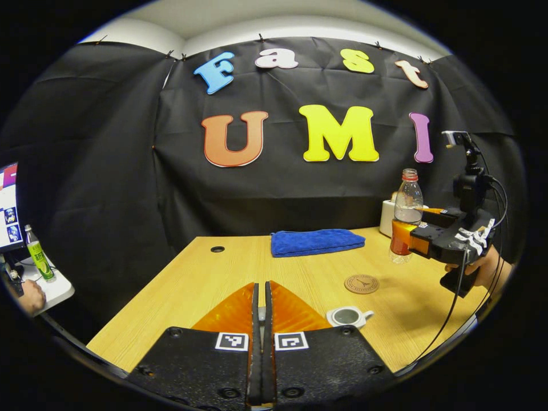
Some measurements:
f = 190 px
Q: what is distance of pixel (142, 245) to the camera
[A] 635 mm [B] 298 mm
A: [A] 635 mm
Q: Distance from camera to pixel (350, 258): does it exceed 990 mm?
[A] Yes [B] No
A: [B] No
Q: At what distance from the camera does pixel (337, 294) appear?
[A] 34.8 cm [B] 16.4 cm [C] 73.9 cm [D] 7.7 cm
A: [A] 34.8 cm
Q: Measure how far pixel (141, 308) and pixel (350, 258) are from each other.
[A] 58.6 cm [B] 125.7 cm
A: [A] 58.6 cm
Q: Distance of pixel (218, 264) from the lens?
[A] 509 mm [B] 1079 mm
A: [A] 509 mm
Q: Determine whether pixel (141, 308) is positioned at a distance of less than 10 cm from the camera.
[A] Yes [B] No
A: [B] No
